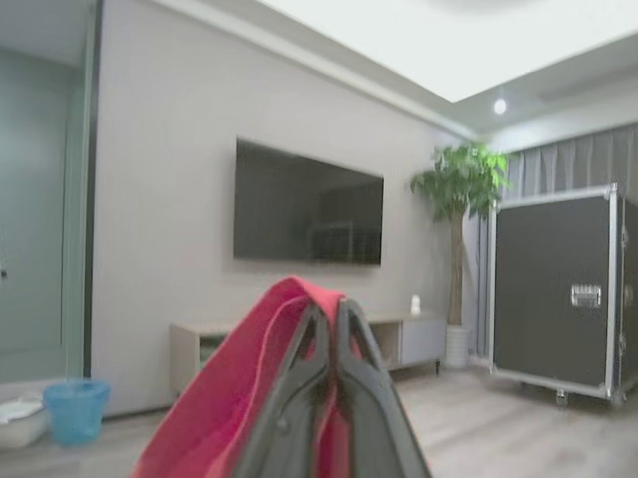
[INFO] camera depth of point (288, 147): 2600 millimetres
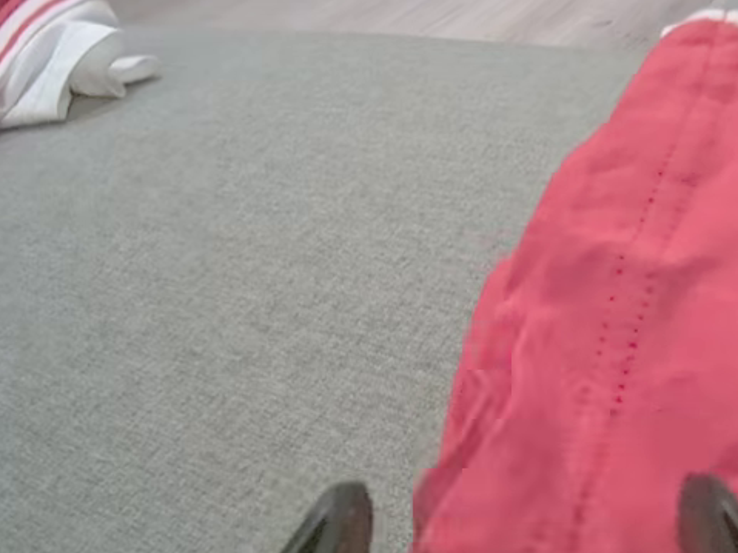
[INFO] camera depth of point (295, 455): 168 millimetres
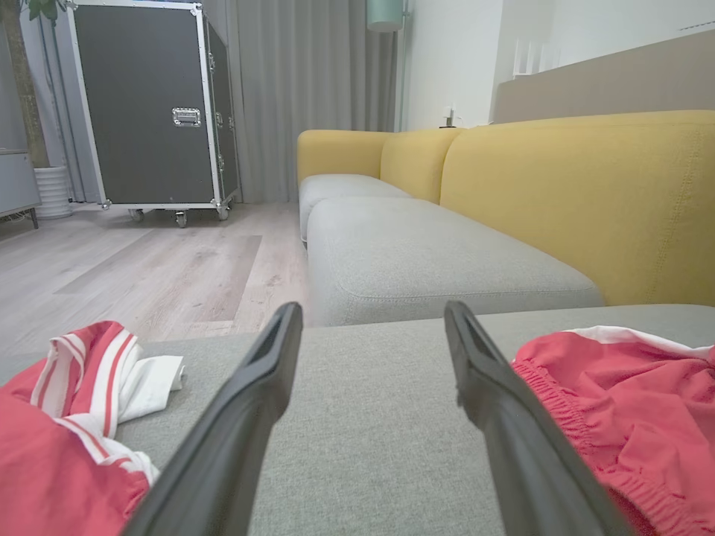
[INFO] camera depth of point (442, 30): 2331 millimetres
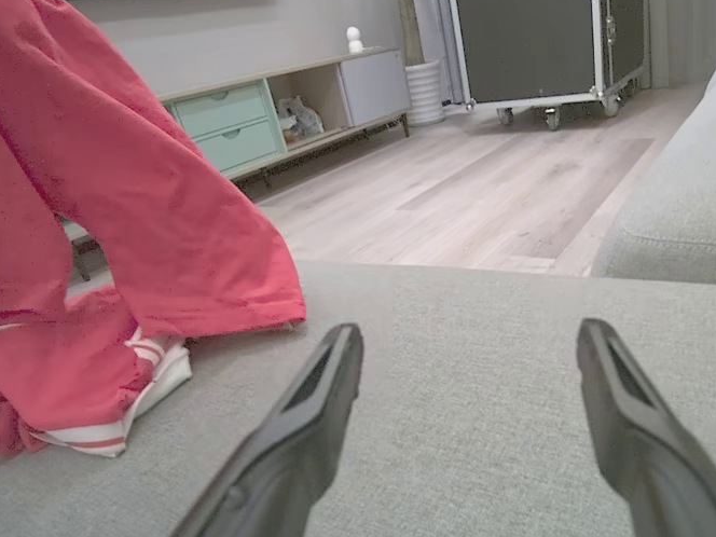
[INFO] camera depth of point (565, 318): 323 millimetres
